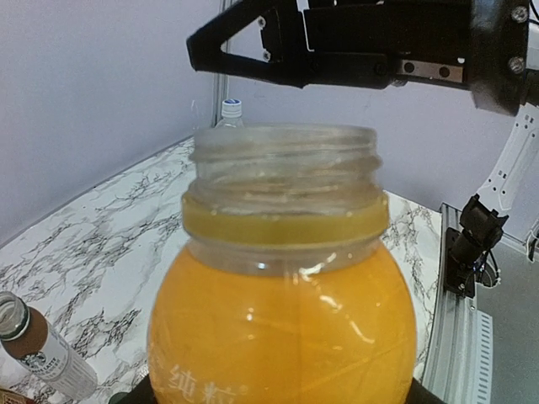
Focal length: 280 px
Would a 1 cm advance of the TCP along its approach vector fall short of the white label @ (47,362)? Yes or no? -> yes
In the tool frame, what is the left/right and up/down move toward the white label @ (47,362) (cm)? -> left: 20.4 cm, down: 11.0 cm
